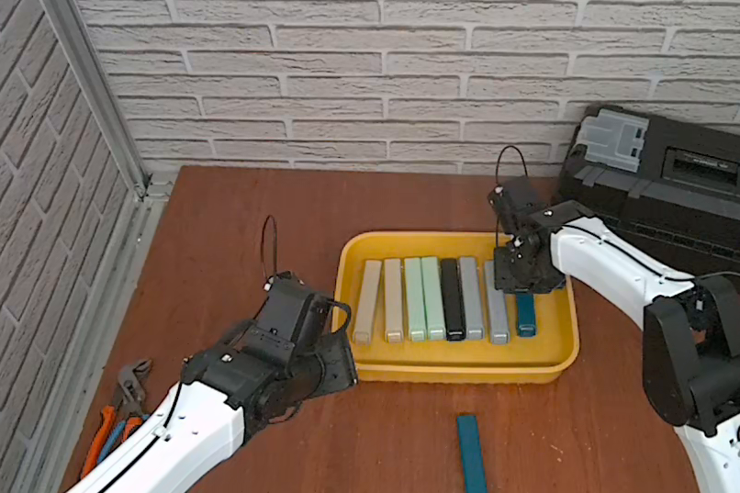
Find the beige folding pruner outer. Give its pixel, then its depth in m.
(370, 276), 1.057 m
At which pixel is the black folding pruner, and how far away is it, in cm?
(449, 273), 106.2 cm
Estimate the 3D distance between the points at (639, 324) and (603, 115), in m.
0.544
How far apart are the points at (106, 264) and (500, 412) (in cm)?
72.6
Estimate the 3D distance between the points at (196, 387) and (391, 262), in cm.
53.9
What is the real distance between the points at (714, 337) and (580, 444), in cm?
32.1
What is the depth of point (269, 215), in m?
1.185
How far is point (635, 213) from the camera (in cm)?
100.0
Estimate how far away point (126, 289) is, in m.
1.094
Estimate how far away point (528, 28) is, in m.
1.041
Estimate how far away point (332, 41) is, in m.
1.057
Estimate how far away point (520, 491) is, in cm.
87.6
